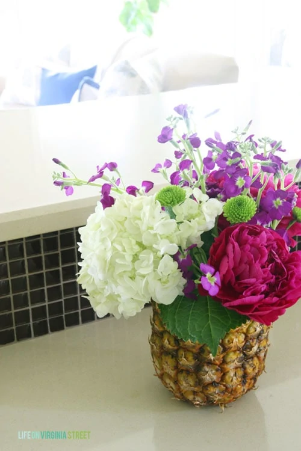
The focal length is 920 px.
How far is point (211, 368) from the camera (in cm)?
97.8
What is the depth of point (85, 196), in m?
1.087
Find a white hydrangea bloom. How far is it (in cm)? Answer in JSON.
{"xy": [139, 251], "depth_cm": 92.8}
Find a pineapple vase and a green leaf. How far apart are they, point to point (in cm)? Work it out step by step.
Pineapple vase: at (206, 367), depth: about 97.8 cm
Green leaf: at (200, 320), depth: about 92.8 cm
Difference in the image plane: about 5.7 cm
Depth difference = 97.8 - 92.8 = 5.0 cm
Straight-line distance = sqrt(difference in the image plane^2 + depth difference^2) = sqrt(5.7^2 + 5.0^2) = 7.6 cm
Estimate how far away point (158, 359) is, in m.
1.017
